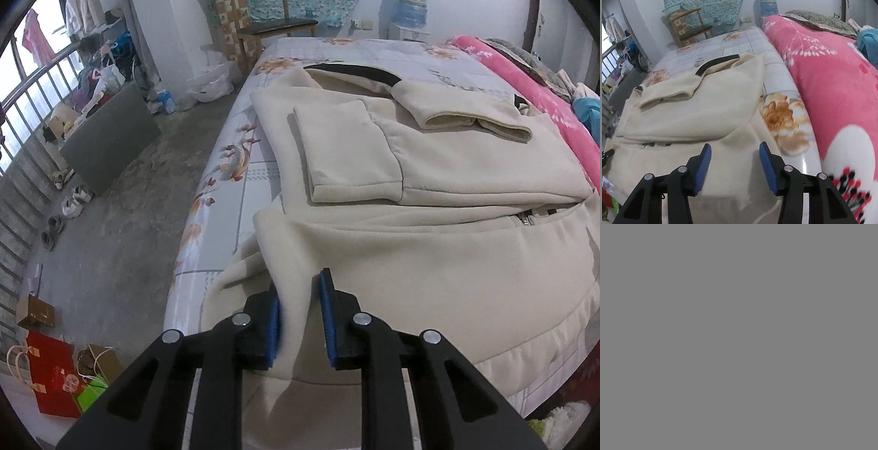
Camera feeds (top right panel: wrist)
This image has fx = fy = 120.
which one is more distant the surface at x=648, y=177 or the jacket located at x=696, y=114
The jacket located at x=696, y=114
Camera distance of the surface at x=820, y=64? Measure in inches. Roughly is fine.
8 in
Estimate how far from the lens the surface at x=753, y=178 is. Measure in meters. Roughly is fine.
0.13 m
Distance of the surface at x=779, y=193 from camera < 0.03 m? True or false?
False
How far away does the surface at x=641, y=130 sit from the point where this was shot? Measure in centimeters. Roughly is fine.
20 cm
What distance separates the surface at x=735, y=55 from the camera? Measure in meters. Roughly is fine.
0.28 m
